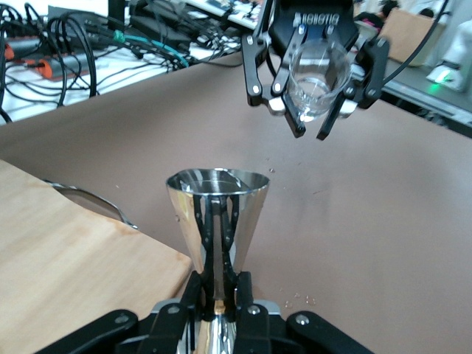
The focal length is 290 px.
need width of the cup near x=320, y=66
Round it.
The cup near x=320, y=66: about 0.05 meters.
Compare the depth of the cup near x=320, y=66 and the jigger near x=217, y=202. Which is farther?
The cup.
